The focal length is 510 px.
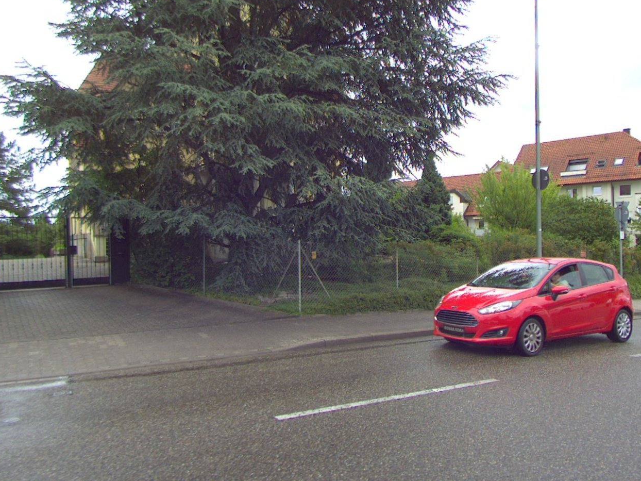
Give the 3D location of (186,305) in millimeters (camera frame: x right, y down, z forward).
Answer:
(-3073, 1421, 11502)

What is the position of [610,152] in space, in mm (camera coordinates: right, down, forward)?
(31318, -9145, 55477)

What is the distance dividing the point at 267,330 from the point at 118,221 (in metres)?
5.89

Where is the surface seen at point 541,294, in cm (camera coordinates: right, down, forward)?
(344, 80, 798)

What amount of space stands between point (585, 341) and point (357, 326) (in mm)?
3932

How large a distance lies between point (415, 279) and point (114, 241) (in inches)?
334

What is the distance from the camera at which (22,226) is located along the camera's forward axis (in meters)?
57.0

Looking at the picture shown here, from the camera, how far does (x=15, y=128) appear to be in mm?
11653

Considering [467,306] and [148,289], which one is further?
[148,289]

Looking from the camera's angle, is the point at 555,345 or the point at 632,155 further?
the point at 632,155

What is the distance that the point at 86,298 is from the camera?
11.8m

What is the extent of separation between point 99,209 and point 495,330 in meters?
8.78

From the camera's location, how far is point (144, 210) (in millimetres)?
12049

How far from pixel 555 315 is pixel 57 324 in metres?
8.76

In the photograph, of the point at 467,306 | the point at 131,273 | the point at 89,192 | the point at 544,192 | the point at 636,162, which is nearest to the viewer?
the point at 467,306

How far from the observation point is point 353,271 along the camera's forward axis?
14778 mm

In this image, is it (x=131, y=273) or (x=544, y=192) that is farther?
(x=544, y=192)

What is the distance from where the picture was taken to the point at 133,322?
9684mm

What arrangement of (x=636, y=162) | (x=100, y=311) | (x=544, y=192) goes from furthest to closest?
(x=636, y=162) → (x=544, y=192) → (x=100, y=311)

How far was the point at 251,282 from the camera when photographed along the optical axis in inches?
519

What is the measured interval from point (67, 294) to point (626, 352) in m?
12.0

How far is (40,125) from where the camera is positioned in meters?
13.5

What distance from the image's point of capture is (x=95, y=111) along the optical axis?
13.5 meters
